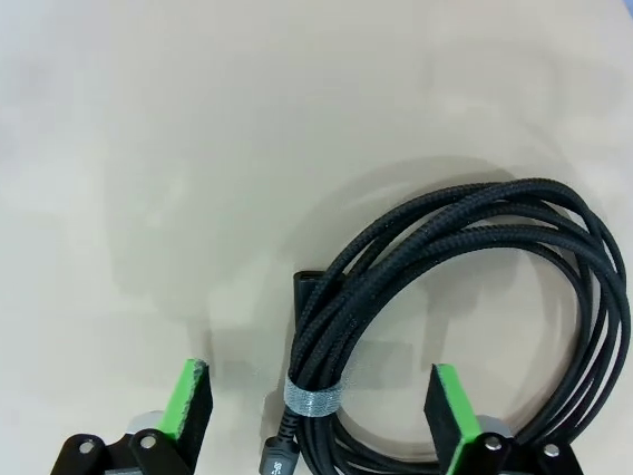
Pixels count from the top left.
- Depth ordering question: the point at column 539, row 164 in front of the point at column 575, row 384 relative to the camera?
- Yes.
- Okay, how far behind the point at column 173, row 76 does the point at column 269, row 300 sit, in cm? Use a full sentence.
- Subtracting the depth of the point at column 173, row 76 from that of the point at column 269, row 300 gives 2.2 cm.
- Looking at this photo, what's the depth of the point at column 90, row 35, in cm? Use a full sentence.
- The distance from the camera to the point at column 90, row 35 is 11.3 cm.
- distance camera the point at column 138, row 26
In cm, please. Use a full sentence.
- Along the camera's viewing axis, the point at column 138, row 26 is 11.4 cm out.
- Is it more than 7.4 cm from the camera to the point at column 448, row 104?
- Yes.
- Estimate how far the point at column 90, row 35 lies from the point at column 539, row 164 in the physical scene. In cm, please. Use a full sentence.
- As the crow flies, the point at column 539, row 164 to the point at column 90, row 35 is 16.7 cm.
